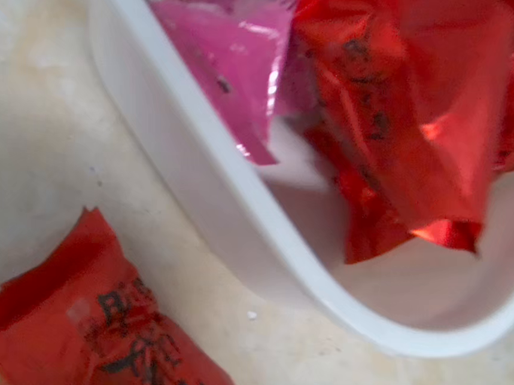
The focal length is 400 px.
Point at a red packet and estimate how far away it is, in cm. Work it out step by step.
Position in the image: (404, 25)
Edge pixels: (315, 72), (503, 101)
Size in the image = sqrt((503 - 315)^2 + (101 - 72)^2) = 190 px
Physical size: about 4.6 cm
Depth = focal length * physical size / size in the image = 400 * 4.6 / 190 = 9.7 cm
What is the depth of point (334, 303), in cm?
8.6
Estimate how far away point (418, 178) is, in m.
0.105
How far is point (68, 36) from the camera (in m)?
0.147
